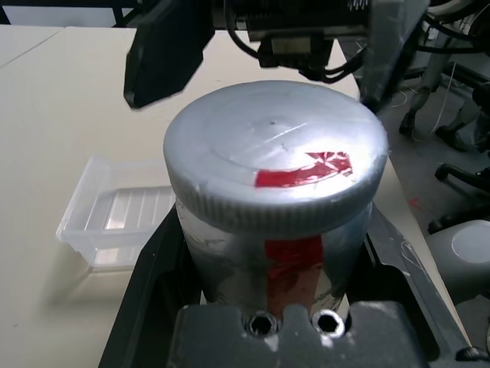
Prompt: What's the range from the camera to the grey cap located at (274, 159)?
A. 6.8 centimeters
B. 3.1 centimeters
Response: A. 6.8 centimeters

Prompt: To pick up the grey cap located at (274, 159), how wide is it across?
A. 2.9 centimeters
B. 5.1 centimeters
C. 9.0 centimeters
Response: B. 5.1 centimeters

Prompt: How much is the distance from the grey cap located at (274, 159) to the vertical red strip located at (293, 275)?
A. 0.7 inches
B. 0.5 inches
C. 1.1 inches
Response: C. 1.1 inches

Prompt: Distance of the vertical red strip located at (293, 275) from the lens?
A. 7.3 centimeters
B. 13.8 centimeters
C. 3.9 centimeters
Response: A. 7.3 centimeters

